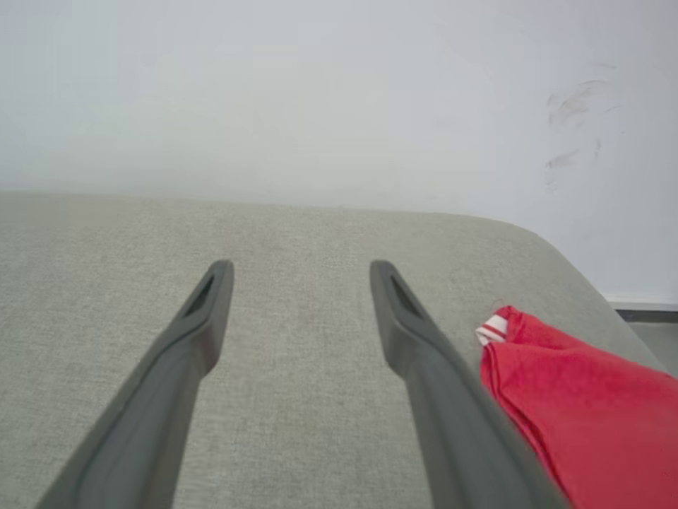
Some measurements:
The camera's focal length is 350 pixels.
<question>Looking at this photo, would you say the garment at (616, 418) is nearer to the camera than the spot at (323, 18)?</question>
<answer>Yep.</answer>
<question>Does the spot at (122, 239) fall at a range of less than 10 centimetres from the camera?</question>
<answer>Nope.</answer>
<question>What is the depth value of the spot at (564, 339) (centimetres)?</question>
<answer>27.1 centimetres.</answer>
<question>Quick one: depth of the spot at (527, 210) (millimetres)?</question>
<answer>646 millimetres.</answer>
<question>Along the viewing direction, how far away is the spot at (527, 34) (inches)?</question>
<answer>19.0 inches.</answer>
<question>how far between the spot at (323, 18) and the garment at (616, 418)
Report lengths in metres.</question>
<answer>0.507 metres.</answer>
